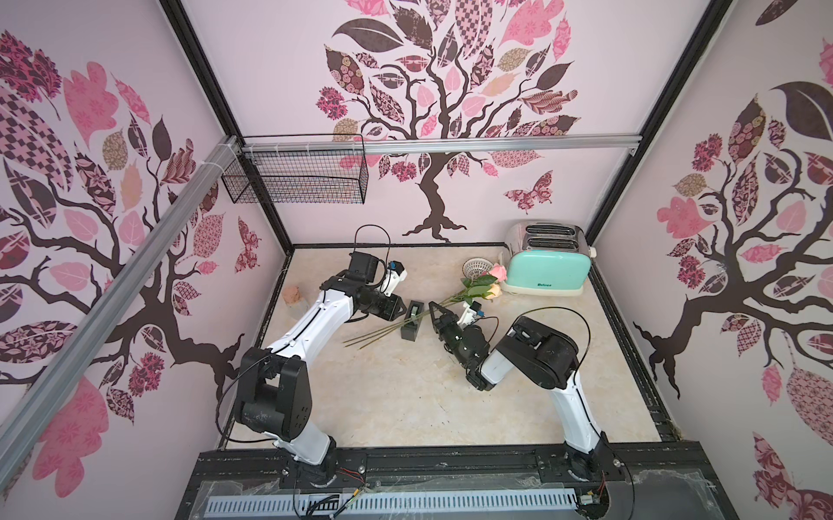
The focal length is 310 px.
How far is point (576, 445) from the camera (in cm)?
64.5
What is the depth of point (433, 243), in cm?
125.4
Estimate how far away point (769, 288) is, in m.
0.618
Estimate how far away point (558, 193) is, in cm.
113.7
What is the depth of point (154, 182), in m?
0.660
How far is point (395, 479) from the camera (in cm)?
73.9
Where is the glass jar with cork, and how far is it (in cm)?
(293, 295), 94.8 cm
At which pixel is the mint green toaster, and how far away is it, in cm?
(546, 258), 97.5 cm
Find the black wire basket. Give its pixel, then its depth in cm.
(304, 170), 95.7 cm
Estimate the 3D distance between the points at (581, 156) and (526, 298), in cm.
49.3
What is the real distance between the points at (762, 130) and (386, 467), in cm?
108.8
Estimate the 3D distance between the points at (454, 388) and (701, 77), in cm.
101.5
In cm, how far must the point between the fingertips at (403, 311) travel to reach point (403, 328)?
9.7
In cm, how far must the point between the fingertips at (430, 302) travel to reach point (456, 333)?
12.7
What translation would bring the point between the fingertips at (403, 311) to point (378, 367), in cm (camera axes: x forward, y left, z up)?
5.3, 7.7, -17.2
